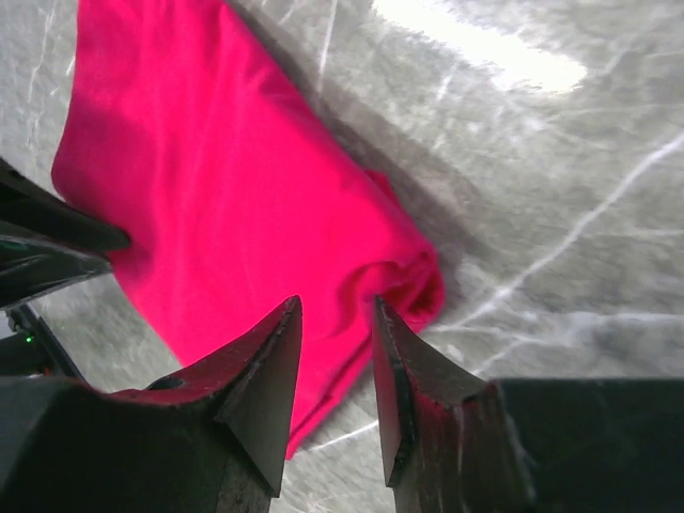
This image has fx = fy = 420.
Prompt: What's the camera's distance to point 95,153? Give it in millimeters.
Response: About 280 millimeters.

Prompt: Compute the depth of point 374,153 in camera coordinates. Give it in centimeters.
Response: About 19.5 centimeters.

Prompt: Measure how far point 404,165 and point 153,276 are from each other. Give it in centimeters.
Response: About 19.8 centimeters.

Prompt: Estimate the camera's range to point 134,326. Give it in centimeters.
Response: About 39.8 centimeters.

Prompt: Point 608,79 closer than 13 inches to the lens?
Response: Yep.

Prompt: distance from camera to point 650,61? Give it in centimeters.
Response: About 12.8 centimeters.

